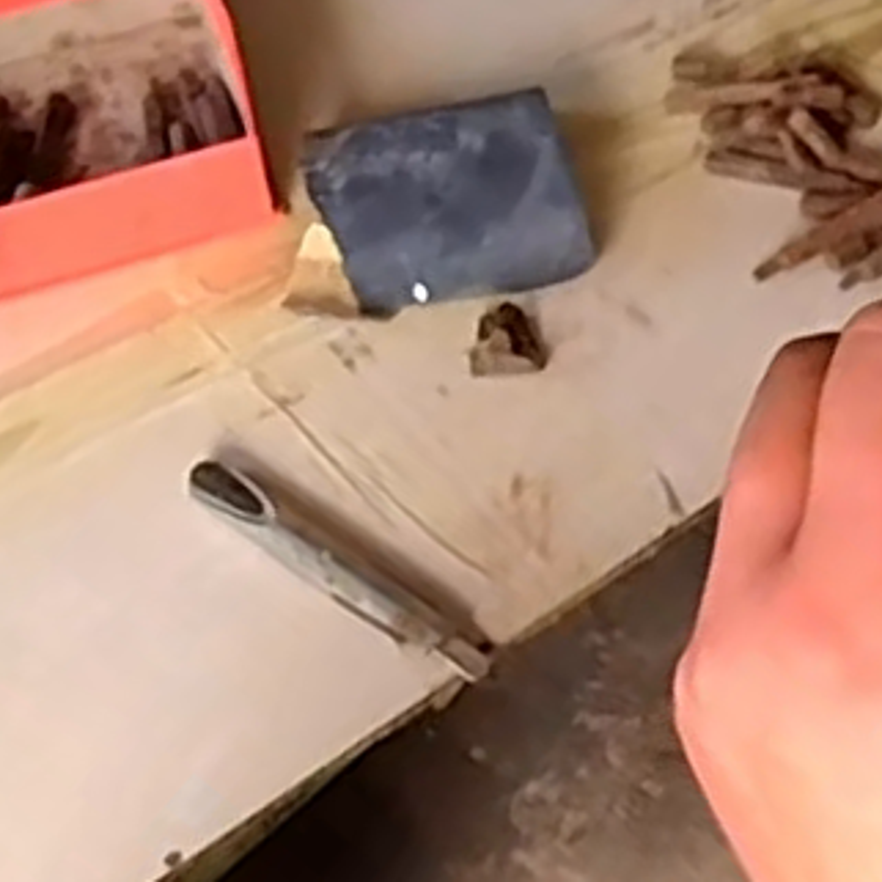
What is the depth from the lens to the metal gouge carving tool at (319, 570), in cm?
58.6
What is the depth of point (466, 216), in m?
0.644
